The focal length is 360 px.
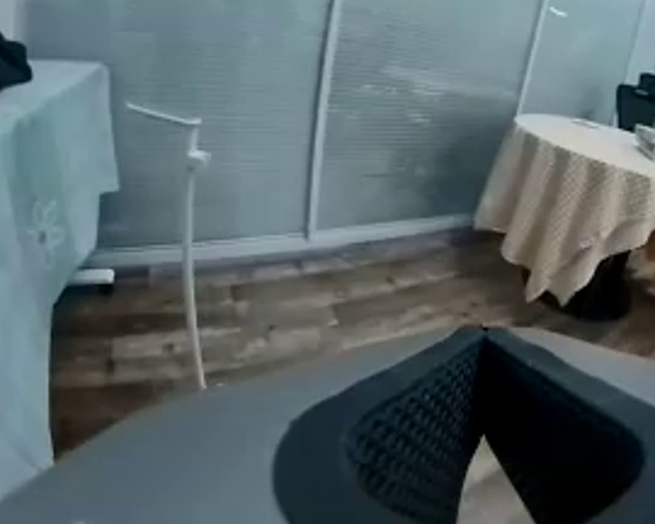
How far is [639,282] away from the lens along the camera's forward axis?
4.869 ft

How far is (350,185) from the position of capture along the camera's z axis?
163.2cm

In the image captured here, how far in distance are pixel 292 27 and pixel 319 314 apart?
3.374 ft

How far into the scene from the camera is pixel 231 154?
55.57 inches

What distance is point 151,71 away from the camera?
116.9 centimetres

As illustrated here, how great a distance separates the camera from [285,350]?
1256mm

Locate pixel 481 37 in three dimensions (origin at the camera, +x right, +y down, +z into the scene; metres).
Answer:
(0.650, -1.018, 1.353)

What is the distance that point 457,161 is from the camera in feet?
5.66

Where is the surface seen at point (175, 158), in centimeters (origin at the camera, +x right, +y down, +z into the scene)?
(-56.7, -34.3, 136.8)

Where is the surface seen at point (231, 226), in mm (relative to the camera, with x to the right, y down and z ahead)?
(-391, -133, 1588)

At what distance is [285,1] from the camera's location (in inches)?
44.28

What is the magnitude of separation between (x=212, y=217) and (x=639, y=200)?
1537 millimetres

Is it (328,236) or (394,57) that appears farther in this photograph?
(328,236)

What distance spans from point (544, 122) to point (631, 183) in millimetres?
612

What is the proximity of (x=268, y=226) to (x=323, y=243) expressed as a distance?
0.850 ft

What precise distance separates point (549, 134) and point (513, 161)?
17.3cm

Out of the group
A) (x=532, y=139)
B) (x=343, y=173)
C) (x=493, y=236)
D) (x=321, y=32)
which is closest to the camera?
(x=532, y=139)

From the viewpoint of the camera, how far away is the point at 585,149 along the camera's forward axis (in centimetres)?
95.2

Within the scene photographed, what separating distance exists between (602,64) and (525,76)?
0.76 metres

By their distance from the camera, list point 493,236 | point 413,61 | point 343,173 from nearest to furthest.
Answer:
point 413,61 → point 343,173 → point 493,236

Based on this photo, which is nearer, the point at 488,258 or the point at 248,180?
the point at 248,180

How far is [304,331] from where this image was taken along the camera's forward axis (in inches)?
52.42
